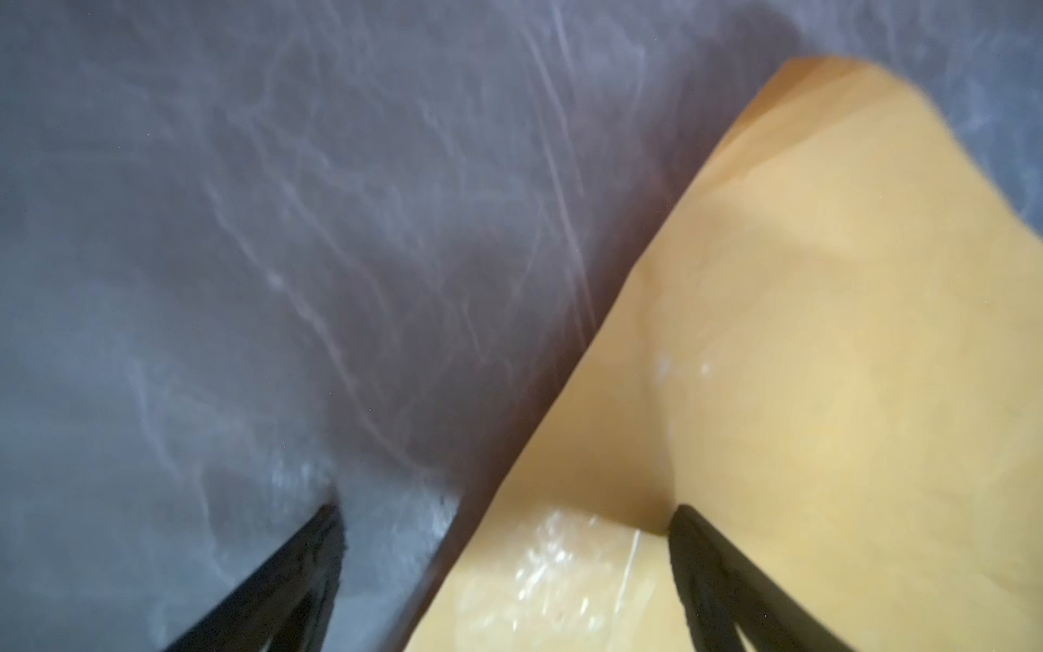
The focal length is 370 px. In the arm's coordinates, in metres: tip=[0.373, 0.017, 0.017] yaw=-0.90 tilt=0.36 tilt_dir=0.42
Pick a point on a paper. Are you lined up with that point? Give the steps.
Paper: at (892, 356)
Going straight down, the gripper lands at: (503, 513)
Error right in the picture ≈ 0.106 m
Error up in the picture ≈ 0.040 m
Picture right, in the arm's axes = (cos(yaw), sin(yaw)) = (cos(-0.90), sin(-0.90)) = (0.622, -0.783)
Picture up, in the arm's axes = (-sin(yaw), cos(yaw)) = (0.783, 0.622)
Move = error right · picture right + error up · picture up = 0.106 · (0.622, -0.783) + 0.040 · (0.783, 0.622) = (0.097, -0.058) m
Goal = tip + move = (0.373, 0.017) + (0.097, -0.058) = (0.470, -0.041) m
Length of the move = √(0.097² + (-0.058)²) = 0.113 m
Lined up (within 0.02 m)? 0.113 ≥ 0.02, so no
